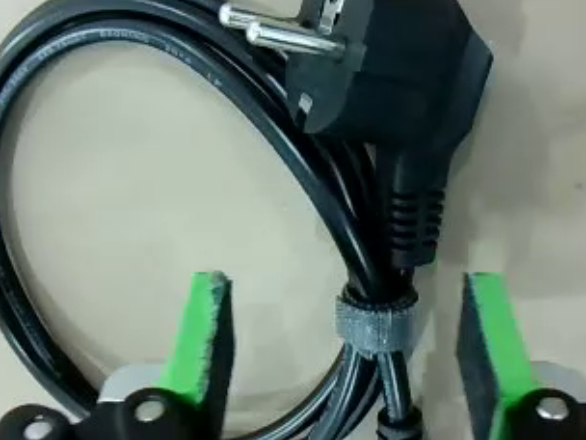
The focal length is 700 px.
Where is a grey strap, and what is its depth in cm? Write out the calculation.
Location: (372, 327)
Edge pixels: (337, 324), (413, 329)
Apparent size = sqrt((413 - 337)^2 + (329 - 324)^2) = 76 px
Physical size ≈ 1.8 cm
Distance = focal length * physical size / apparent size = 700 * 1.8 / 76 = 16.6 cm
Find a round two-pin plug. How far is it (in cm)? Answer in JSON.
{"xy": [396, 64], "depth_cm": 12.5}
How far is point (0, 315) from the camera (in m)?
0.224
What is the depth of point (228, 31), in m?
0.162
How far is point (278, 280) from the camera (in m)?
0.189
